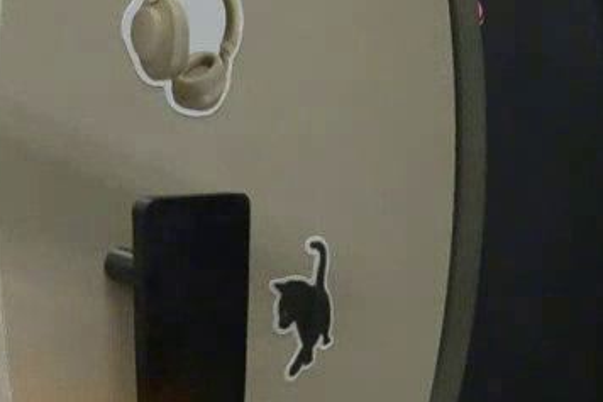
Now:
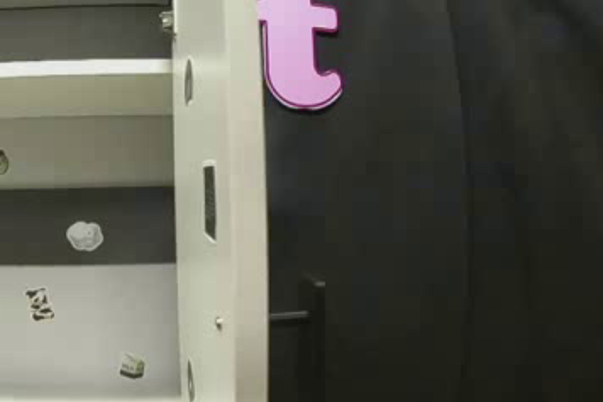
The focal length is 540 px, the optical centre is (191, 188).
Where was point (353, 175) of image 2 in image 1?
[500, 121]
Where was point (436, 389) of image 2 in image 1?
[562, 371]
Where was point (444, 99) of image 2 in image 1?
[586, 44]
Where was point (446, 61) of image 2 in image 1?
[585, 4]
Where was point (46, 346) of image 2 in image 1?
hidden
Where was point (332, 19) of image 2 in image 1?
out of view
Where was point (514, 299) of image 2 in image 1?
out of view
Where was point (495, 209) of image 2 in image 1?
out of view
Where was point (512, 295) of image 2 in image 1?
out of view
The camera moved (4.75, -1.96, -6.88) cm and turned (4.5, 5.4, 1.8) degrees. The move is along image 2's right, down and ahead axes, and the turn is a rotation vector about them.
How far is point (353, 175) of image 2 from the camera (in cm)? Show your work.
Match in image 1: (500, 121)
Lens distortion: too large to triangulate
Depth by eye ≈ 40.4 cm
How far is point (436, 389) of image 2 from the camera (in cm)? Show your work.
Match in image 1: (562, 371)
Lens distortion: too large to triangulate
Depth by eye ≈ 40.0 cm
